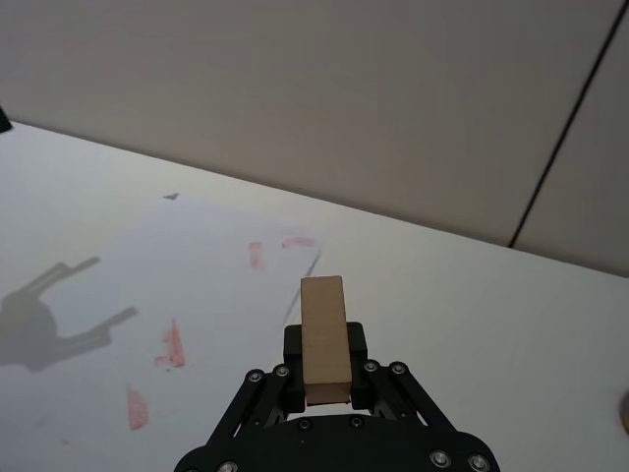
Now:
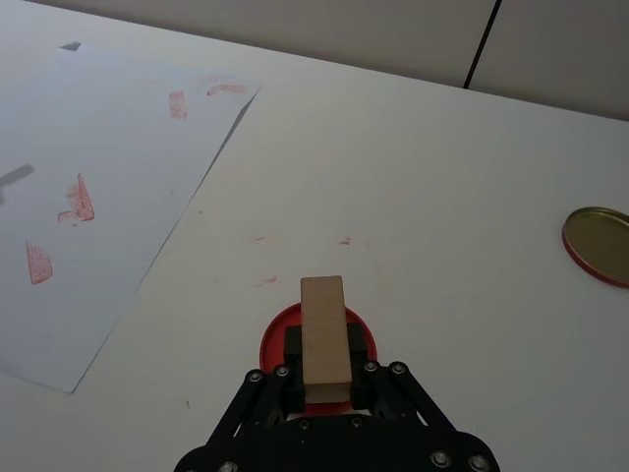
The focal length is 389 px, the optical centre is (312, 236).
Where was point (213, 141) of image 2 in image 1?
[288, 292]
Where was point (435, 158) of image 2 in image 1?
[489, 320]
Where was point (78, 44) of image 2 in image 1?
[176, 195]
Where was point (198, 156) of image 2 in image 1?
[274, 307]
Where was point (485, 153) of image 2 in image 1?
[536, 317]
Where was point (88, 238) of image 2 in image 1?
[180, 385]
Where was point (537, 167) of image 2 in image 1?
[588, 335]
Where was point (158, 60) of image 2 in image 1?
[241, 211]
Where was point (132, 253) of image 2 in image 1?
[217, 403]
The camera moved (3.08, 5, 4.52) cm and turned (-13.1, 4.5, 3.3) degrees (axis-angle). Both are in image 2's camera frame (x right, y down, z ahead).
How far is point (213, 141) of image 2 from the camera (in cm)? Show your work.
Same point in image 1: (288, 292)
Lens distortion: small
Without the rotation = (288, 292) rotated by (13.1, -4.5, -3.3) degrees = (258, 205)
Parallax in y = 205 - 141 = 64 px
Pixels from centre = 205 - 236 = -31 px
Depth = (focal length · move down - pixels from centre · move ahead) / parallax = (389 · 5 - (-31) · 4.52) / 64 = (1945 - (-140.12)) / 64 = 2085.12 / 64 = 32.6 cm
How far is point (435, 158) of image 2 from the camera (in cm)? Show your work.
Same point in image 1: (489, 320)
Lens distortion: small
Without the rotation = (489, 320) rotated by (13.1, -4.5, -3.3) degrees = (452, 220)
Parallax in y = 220 - 158 = 62 px
Pixels from centre = 220 - 236 = -16 px
Depth = (focal length · move down - pixels from centre · move ahead) / parallax = (389 · 5 - (-16) · 4.52) / 62 = (1945 - (-72.32)) / 62 = 2017.32 / 62 = 32.5 cm
